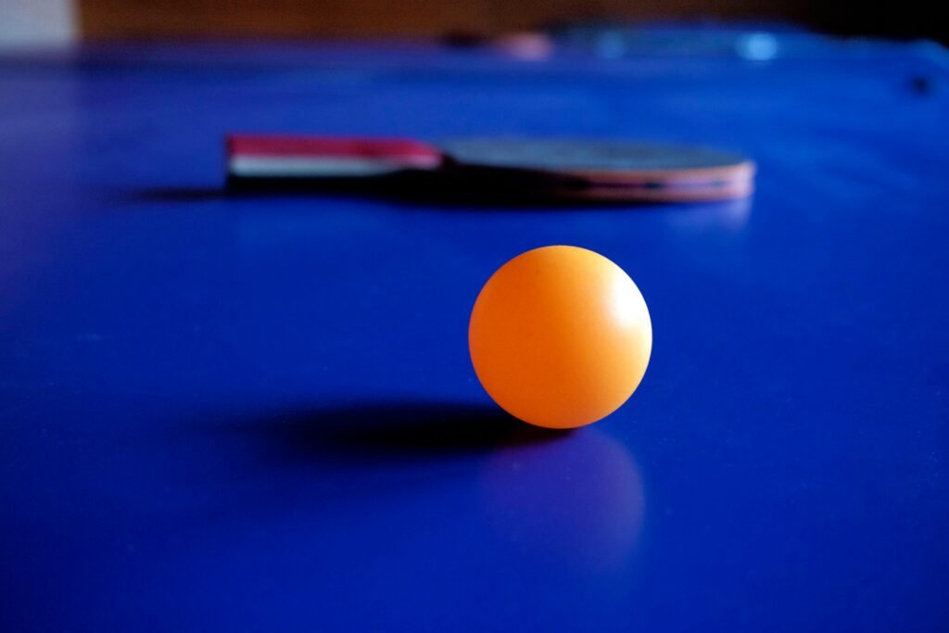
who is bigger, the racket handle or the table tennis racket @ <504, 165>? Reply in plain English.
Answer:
The table tennis racket is larger.
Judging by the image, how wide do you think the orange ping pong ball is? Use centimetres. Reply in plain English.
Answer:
roughly 5 cm
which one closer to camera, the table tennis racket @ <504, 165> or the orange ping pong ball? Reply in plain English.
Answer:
Looks like the orange ping pong ball.
